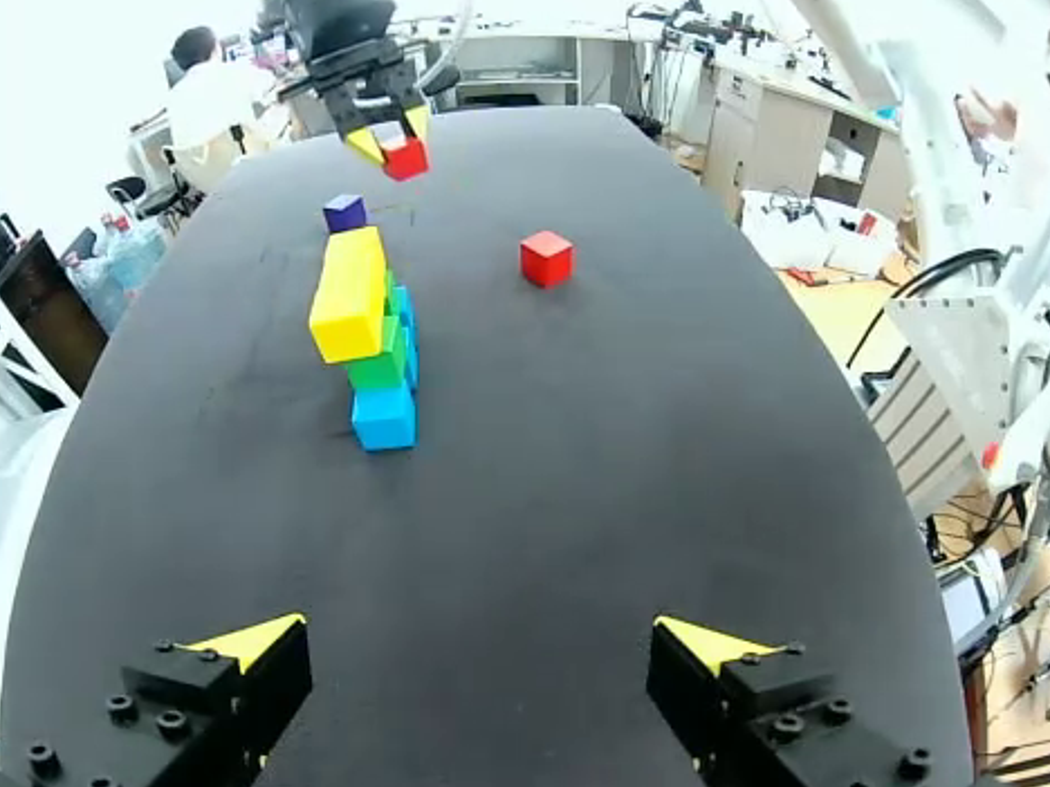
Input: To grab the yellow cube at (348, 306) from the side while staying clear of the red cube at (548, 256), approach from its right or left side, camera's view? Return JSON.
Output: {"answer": "left"}
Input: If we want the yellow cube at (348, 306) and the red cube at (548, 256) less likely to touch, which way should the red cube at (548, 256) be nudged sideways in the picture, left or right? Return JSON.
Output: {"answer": "right"}
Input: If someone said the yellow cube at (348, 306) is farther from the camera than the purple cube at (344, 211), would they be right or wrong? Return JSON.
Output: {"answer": "wrong"}
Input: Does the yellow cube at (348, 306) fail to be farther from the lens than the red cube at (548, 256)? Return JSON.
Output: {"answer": "yes"}
